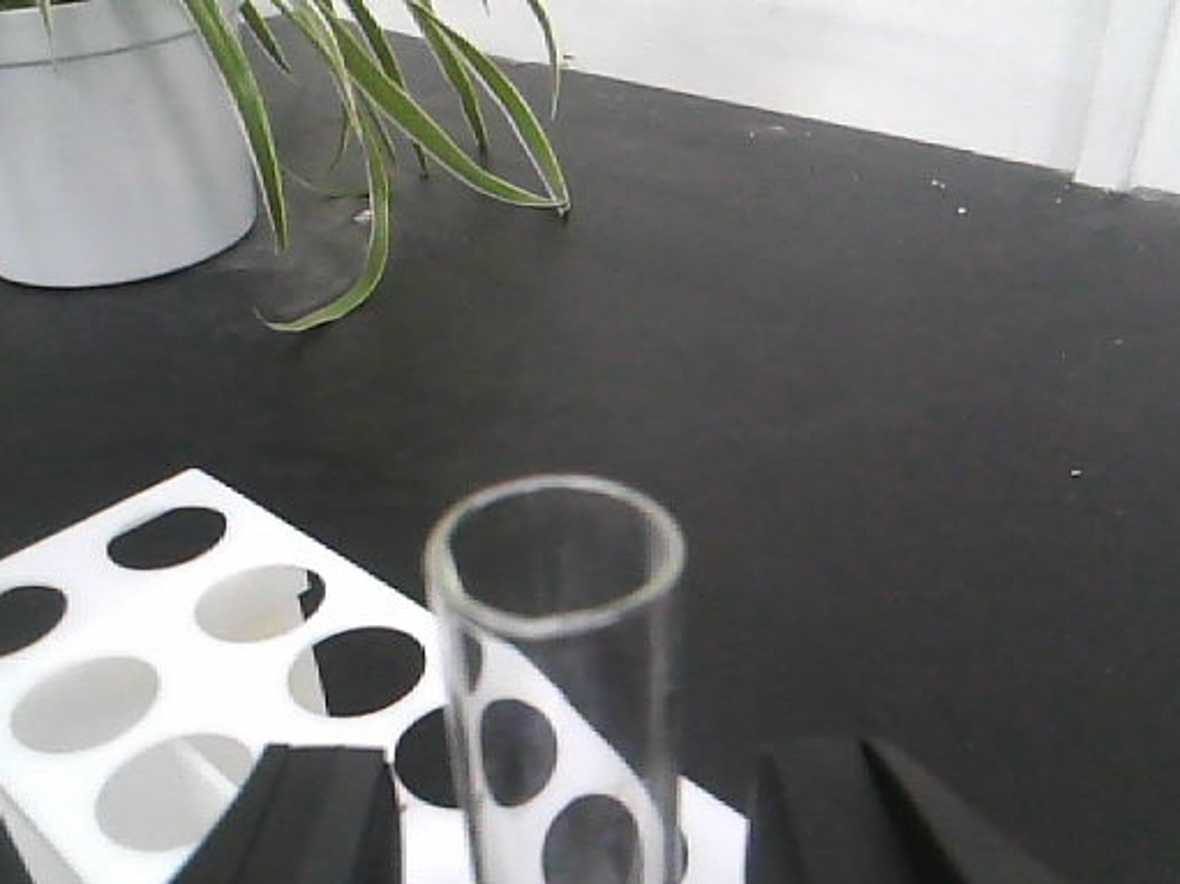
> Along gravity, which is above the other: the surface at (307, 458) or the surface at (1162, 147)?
The one that's higher is the surface at (1162, 147).
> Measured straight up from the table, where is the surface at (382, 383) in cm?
Measured up from the table, the surface at (382, 383) is at 0.0 cm.
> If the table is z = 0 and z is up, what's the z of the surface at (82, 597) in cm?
The surface at (82, 597) is 9.5 cm above the table.
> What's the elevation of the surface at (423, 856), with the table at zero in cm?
Relative to the table, the height of the surface at (423, 856) is 9.5 cm.
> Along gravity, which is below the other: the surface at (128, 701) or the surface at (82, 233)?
The one that's lower is the surface at (82, 233).
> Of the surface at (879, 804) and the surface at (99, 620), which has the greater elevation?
The one that's higher is the surface at (879, 804).
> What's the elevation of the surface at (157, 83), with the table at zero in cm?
The surface at (157, 83) is 9.2 cm above the table.
